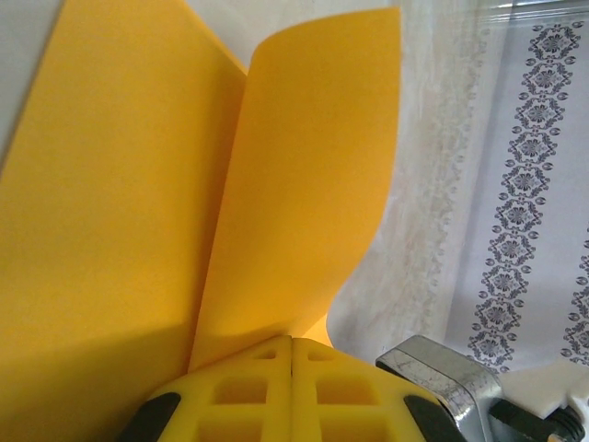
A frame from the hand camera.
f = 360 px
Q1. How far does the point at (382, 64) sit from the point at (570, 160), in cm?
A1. 70.1 centimeters

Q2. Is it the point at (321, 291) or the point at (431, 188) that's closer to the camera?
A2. the point at (321, 291)

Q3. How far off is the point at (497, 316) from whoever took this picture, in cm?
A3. 62.8 centimeters

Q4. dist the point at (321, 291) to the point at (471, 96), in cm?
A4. 35.8 centimeters

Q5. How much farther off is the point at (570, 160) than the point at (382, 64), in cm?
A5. 53.0 centimeters

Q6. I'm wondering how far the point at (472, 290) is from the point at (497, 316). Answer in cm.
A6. 5.7 centimeters

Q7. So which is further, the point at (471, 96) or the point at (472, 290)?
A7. the point at (472, 290)

